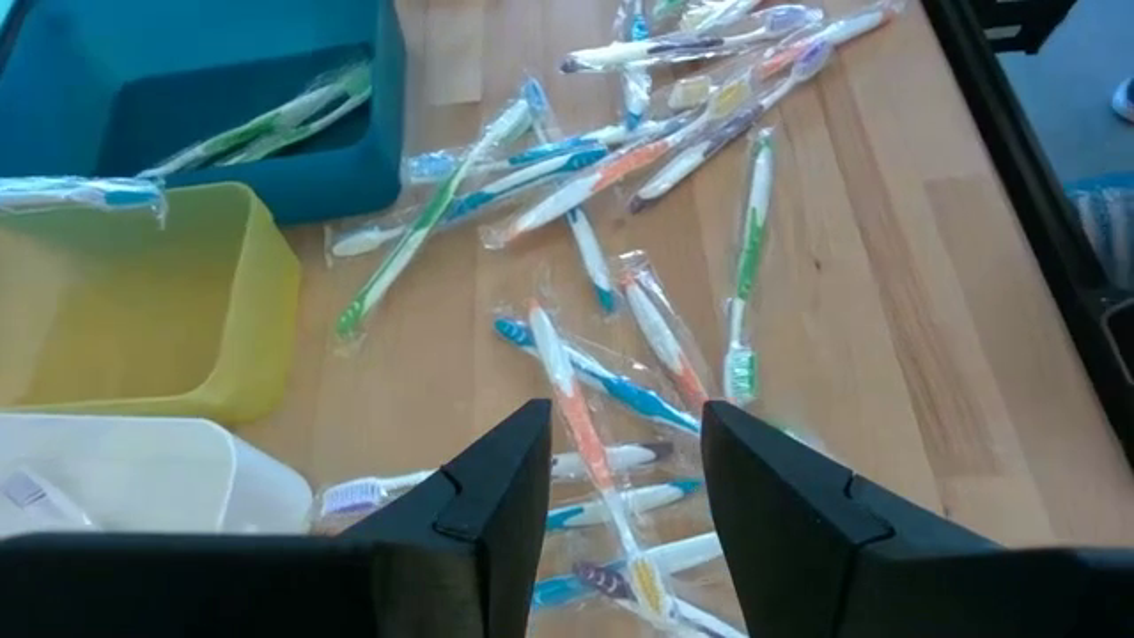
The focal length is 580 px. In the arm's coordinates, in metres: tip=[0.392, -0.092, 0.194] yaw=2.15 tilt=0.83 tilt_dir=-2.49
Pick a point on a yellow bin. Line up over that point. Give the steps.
Yellow bin: pixel (147, 309)
Where the gripper would land: (623, 544)
Error right in the picture ≈ -0.299 m
Error up in the picture ≈ 0.143 m
Picture right, in the arm's axes = (cos(yaw), sin(yaw)) = (cos(2.15), sin(2.15)) = (-0.547, 0.837)
Picture up, in the arm's axes = (-sin(yaw), cos(yaw)) = (-0.837, -0.547)
Move = error right × picture right + error up × picture up = -0.299 × (-0.547, 0.837) + 0.143 × (-0.837, -0.547) = (0.044, -0.328) m
Target = tip + move = (0.392, -0.092) + (0.044, -0.328) = (0.436, -0.420) m
Length of the move = √(0.044² + (-0.328)²) = 0.331 m
Lined up before the move (within 0.02 m)? 0.331 ≥ 0.02, so no
